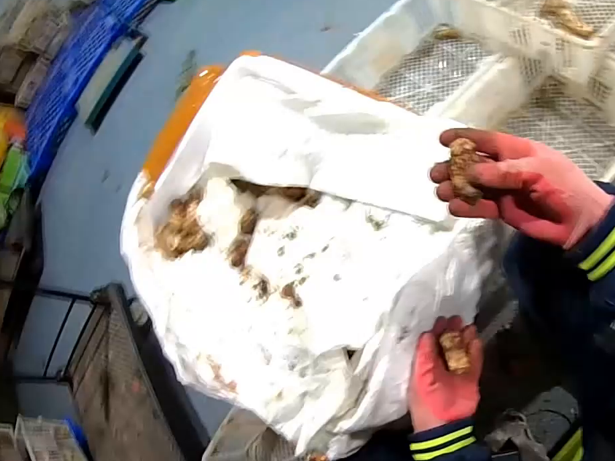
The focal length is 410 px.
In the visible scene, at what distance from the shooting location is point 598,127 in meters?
0.781

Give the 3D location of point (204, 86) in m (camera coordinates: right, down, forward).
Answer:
(-0.218, -0.274, 0.758)

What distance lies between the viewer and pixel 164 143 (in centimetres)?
77.4

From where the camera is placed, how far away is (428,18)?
1034 mm

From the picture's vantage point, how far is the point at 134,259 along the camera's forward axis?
71.8cm

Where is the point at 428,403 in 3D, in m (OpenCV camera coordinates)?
(0.121, 0.184, 0.397)

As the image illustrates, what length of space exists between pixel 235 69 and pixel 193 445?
90.0 cm

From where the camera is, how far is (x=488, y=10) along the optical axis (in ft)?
2.338

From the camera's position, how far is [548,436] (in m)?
0.661

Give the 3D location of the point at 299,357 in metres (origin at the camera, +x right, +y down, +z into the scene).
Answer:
(-0.015, 0.162, 0.523)

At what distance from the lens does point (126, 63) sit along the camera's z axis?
2020 millimetres

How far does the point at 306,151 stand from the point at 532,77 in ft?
2.101

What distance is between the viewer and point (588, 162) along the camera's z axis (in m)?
0.772

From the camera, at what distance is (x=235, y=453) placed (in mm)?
979

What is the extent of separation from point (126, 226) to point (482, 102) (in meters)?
0.775
